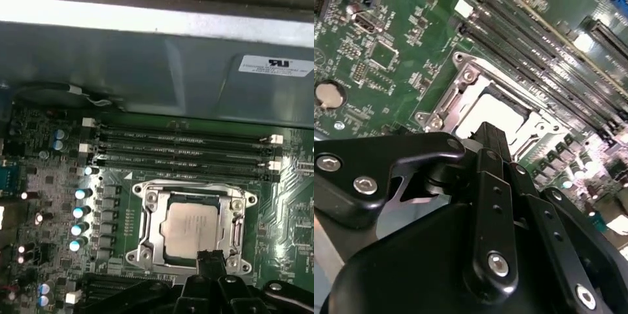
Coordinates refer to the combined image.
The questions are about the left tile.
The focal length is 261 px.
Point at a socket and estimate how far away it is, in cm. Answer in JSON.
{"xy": [150, 226], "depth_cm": 20.9}
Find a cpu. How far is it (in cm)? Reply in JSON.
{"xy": [193, 226], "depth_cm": 20.5}
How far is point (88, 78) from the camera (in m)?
0.15
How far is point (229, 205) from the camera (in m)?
0.21
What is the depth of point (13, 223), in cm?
19.8
